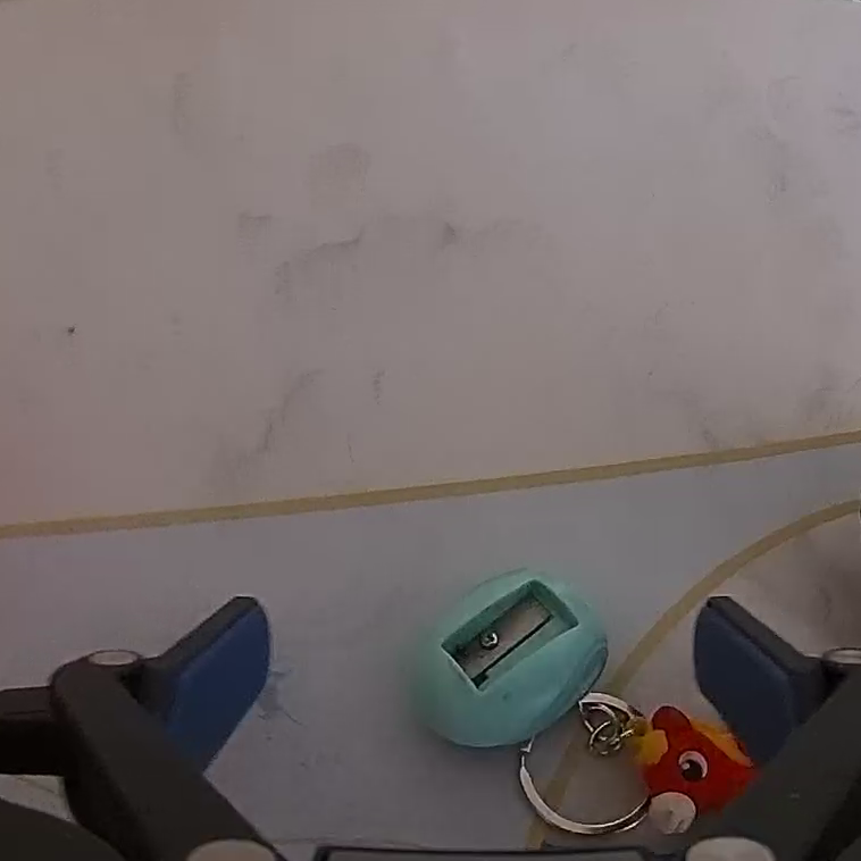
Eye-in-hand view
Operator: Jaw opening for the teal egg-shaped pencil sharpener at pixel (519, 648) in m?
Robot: Looks like 0.037 metres.
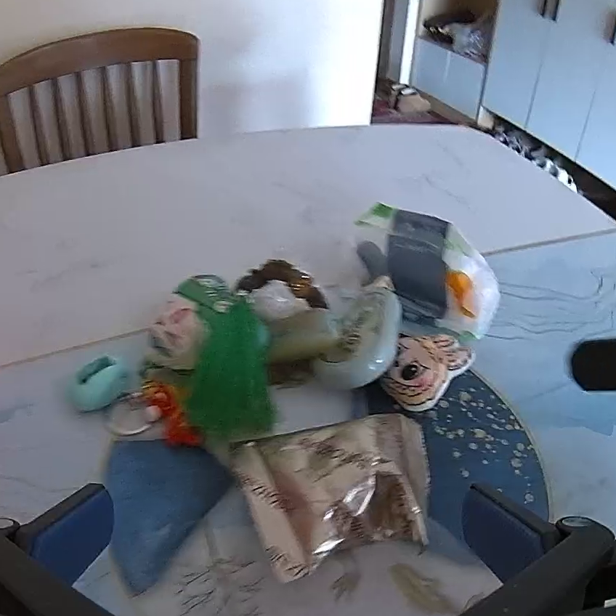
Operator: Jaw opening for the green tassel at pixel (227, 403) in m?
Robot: Looks like 0.038 metres.
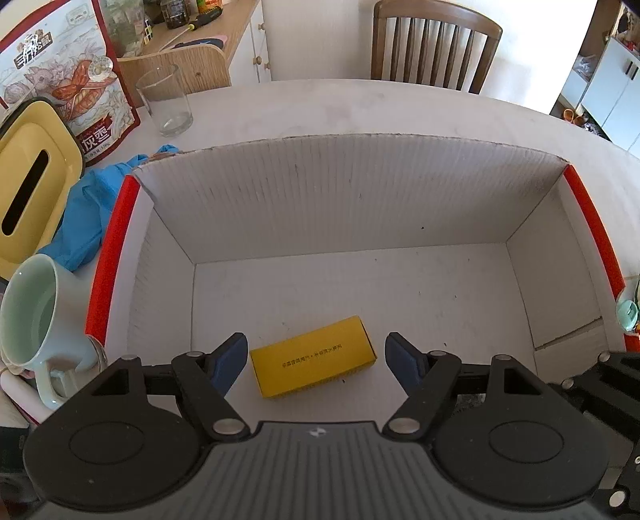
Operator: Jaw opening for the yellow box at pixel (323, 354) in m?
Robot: Looks like 0.029 metres.
